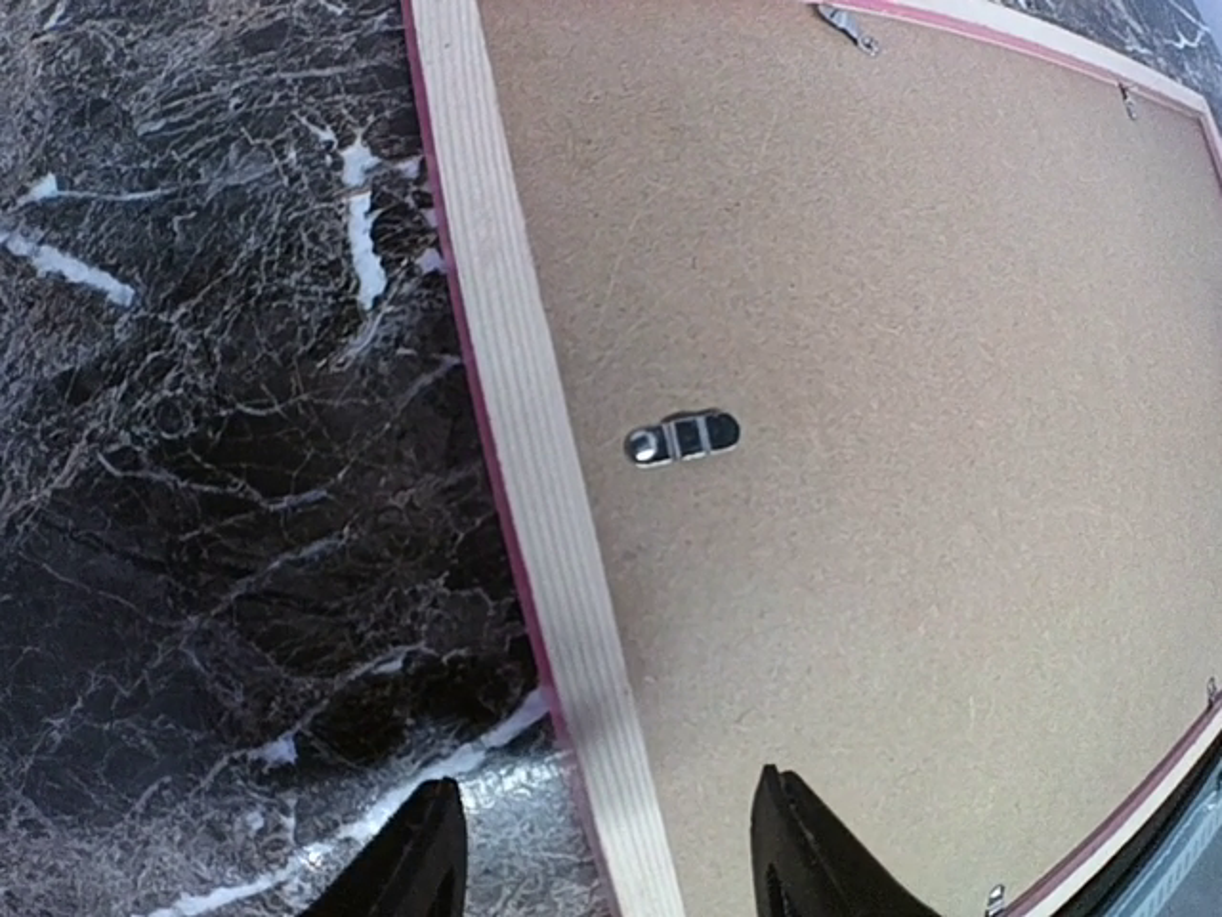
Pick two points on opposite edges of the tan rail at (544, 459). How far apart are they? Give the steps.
Actual size ≈ 1.6 cm
Edge pixels: (500, 469), (577, 452)
Size in the image = sqrt((577 - 500)^2 + (469 - 452)^2) = 79 px
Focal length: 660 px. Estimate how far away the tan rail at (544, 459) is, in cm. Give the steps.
Distance = focal length * actual size / size in the image = 660 * 1.6 / 79 = 13.4 cm
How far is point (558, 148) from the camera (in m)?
0.132
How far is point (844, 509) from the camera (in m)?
0.147
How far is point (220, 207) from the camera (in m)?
0.118
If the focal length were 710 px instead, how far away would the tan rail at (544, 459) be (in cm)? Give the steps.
Distance = focal length * actual size / size in the image = 710 * 1.6 / 79 = 14.4 cm
